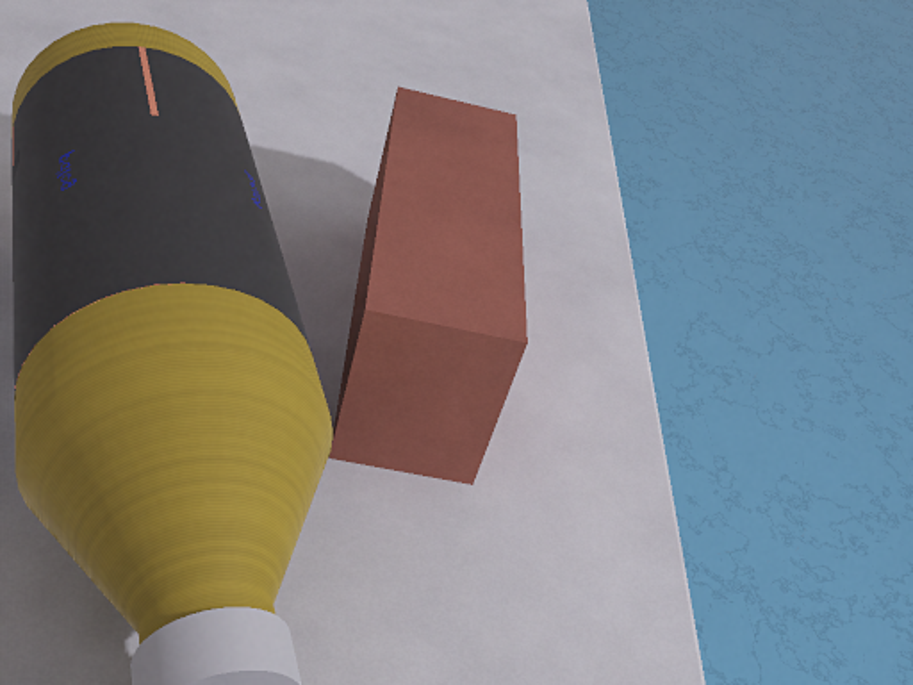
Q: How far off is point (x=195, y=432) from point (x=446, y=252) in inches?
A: 4 inches.
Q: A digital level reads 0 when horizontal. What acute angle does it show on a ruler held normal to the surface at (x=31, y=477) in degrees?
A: 5°.
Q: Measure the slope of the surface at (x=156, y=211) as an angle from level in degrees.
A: 5°.
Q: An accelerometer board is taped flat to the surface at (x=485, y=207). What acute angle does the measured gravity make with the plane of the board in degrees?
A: 90°.
